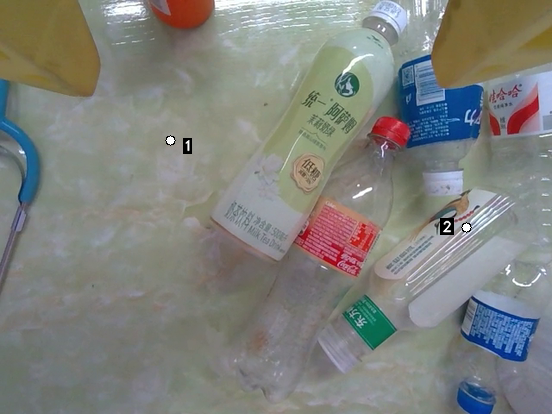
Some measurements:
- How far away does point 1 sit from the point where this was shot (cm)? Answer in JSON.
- {"answer_cm": 27.7}
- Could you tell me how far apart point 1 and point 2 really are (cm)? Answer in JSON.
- {"answer_cm": 25.5}
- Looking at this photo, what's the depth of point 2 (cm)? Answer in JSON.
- {"answer_cm": 27.4}
